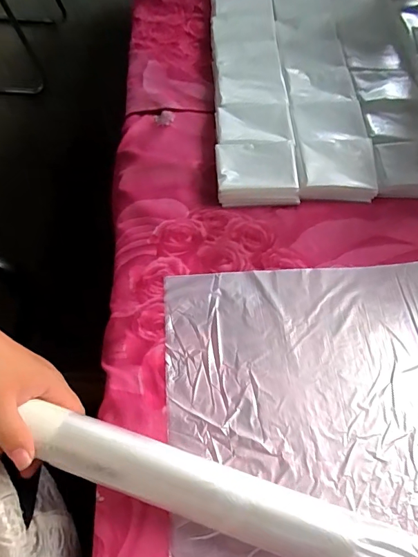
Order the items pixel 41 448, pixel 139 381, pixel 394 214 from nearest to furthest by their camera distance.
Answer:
1. pixel 41 448
2. pixel 139 381
3. pixel 394 214

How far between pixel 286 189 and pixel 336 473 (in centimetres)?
28.7

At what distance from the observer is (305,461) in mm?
307

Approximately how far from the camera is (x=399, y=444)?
0.31 meters

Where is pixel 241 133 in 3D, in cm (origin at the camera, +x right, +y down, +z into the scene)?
(3.8, -16.0, 47.0)

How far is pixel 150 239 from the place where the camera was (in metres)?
0.43

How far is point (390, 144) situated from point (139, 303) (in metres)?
0.33

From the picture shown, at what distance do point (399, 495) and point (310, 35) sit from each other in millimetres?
565

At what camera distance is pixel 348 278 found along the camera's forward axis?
1.318 feet

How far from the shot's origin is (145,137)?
51.3 cm

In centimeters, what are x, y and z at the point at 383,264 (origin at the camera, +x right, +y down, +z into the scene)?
(18.3, -1.4, 41.2)

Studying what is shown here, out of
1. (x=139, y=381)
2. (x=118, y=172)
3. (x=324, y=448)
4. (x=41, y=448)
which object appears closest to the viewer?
(x=41, y=448)

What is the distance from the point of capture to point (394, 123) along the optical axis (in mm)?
481

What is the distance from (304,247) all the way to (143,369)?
0.674 feet

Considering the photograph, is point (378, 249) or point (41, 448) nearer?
point (41, 448)

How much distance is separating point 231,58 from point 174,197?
0.723ft

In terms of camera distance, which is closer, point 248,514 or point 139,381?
point 248,514

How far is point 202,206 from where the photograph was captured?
1.473 ft

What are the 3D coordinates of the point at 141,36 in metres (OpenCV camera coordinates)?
(-0.092, -0.337, 0.618)

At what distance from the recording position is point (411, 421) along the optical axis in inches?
12.66

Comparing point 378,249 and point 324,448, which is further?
point 378,249

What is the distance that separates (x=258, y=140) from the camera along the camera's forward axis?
18.17 inches

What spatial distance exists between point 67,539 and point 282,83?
53.3 centimetres
